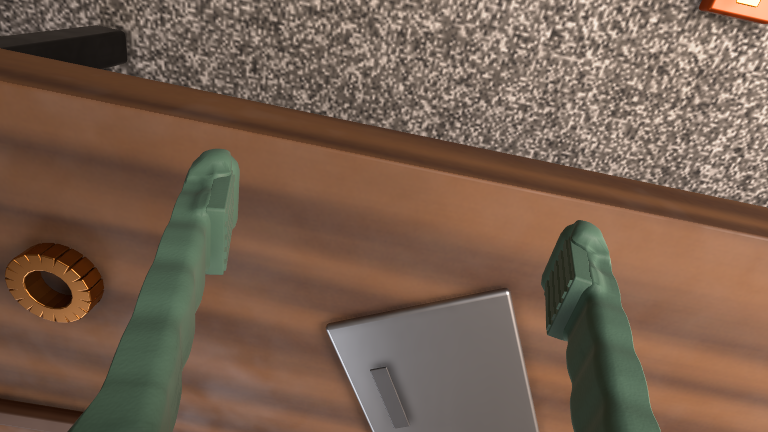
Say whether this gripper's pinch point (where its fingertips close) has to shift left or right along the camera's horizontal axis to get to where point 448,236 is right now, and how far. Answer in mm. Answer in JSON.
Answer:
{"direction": "right", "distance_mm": 32}

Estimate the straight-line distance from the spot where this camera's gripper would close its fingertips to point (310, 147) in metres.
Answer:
0.083

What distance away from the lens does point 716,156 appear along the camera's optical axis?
1.016 metres

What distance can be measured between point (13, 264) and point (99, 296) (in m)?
0.049

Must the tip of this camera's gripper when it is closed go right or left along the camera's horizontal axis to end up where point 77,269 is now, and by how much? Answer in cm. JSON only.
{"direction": "left", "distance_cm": 19.1}

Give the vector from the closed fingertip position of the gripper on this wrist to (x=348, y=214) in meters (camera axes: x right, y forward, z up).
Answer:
(-0.026, 0.076, 0.003)

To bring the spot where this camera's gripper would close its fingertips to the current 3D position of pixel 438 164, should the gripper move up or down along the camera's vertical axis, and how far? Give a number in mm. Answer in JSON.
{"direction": "up", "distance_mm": 30}

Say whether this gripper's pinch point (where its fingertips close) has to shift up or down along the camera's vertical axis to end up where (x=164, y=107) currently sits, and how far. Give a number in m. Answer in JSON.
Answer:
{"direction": "up", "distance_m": 0.061}

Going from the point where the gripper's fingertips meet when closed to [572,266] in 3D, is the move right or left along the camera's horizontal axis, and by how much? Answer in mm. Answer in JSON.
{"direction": "right", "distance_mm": 57}

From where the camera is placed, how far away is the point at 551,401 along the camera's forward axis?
1.026 ft

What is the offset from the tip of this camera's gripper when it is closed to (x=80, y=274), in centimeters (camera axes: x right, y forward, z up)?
(-18.9, 9.0, -3.4)

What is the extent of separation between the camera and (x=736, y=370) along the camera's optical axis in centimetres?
29.1

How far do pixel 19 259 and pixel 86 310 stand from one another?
0.047 meters

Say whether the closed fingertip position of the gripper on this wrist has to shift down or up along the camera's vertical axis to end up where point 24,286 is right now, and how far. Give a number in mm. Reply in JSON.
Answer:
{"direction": "down", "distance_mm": 42}

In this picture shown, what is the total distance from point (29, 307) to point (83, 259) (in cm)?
5.0

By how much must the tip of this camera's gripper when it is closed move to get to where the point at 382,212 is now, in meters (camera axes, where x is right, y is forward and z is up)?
(-0.006, 0.074, 0.004)

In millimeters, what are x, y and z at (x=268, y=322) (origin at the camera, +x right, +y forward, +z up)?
(-77, 293, -71)

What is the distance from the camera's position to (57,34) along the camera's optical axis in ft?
2.648

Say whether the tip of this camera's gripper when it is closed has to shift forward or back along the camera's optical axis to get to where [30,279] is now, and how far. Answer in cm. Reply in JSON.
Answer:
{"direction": "forward", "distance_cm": 9.8}

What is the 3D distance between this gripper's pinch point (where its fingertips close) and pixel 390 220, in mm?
76
